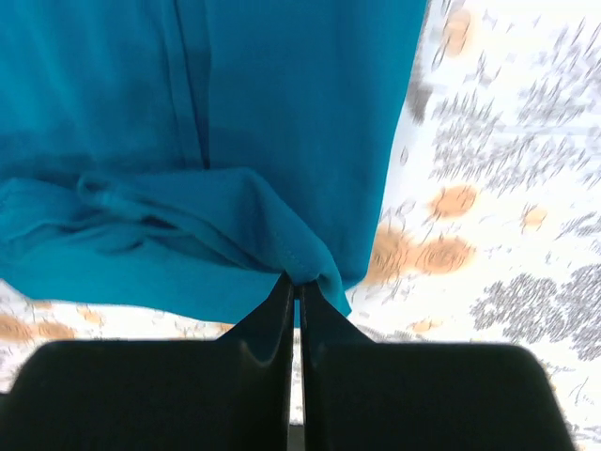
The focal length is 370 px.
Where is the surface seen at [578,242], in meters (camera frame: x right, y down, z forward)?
(0.155, 0.007, 0.203)

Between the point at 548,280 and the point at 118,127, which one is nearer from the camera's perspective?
the point at 118,127

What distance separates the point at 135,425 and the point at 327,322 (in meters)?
0.064

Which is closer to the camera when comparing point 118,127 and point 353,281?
point 118,127

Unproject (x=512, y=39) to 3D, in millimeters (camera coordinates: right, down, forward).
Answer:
(82, -74, 141)

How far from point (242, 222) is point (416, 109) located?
96 mm

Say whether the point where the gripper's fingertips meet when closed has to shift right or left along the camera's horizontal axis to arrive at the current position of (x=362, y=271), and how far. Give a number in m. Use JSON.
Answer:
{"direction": "right", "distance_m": 0.035}

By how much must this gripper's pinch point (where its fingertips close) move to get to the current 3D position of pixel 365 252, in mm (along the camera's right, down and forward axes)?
(36, -7, 45)

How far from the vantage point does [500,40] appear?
142mm

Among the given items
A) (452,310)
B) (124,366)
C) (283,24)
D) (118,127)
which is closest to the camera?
(124,366)

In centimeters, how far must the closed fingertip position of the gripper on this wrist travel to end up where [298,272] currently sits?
1.2

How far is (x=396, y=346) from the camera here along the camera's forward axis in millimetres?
34

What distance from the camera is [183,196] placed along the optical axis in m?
0.181

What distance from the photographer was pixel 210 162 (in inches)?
6.93

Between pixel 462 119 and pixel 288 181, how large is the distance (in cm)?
8.3

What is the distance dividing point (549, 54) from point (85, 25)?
0.603ft

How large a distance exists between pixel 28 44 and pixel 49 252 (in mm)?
107

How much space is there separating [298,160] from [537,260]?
15.3 centimetres

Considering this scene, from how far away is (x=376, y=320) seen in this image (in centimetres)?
25.6

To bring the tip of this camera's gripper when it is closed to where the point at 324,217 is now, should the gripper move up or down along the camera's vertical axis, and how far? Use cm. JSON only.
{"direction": "up", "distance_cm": 2.5}

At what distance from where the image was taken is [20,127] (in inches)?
6.84

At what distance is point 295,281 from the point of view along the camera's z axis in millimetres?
128

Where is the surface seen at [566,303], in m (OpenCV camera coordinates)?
(0.171, 0.048, 0.235)

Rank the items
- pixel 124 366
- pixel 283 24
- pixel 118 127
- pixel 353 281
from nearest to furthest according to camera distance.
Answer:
1. pixel 124 366
2. pixel 283 24
3. pixel 118 127
4. pixel 353 281

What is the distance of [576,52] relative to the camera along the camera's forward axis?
14.3 cm

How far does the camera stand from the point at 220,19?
0.457ft

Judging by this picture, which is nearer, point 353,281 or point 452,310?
point 353,281
